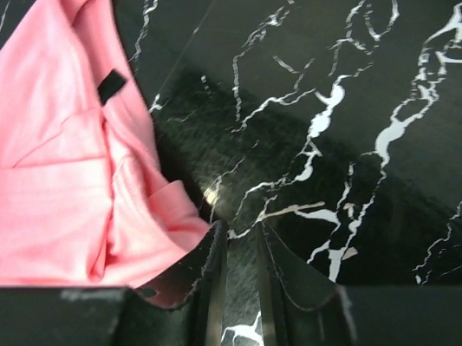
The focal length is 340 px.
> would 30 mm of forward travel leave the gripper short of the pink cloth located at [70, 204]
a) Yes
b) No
a)
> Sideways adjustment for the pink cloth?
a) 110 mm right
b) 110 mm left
b)
